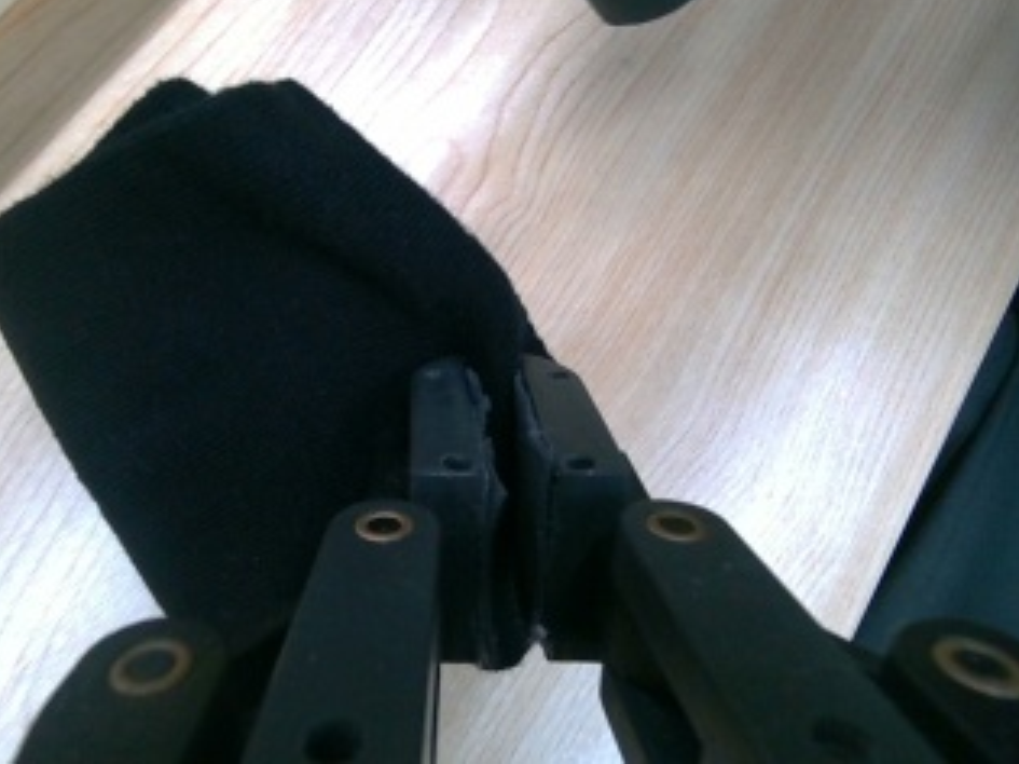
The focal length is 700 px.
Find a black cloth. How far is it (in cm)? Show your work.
Position in the image: (228, 283)
Edges: (74, 465), (425, 194)
Apparent size = √((425 − 74)² + (465 − 194)²) = 443 px
Real size ≈ 6.3 cm
Distance from the camera = focal length × real size ÷ apparent size = 700 × 6.3 ÷ 443 = 10.0 cm
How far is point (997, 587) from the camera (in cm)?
21.2
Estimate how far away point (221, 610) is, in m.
0.103
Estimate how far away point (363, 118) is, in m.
0.153
